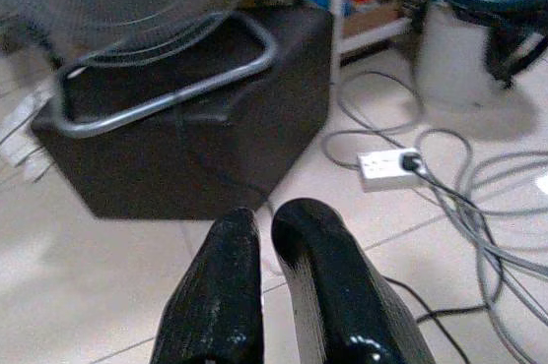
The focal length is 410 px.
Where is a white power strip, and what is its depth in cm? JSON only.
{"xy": [381, 173], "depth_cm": 90.6}
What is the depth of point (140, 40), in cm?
64.7
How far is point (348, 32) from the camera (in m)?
1.101
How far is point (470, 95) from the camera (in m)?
1.002
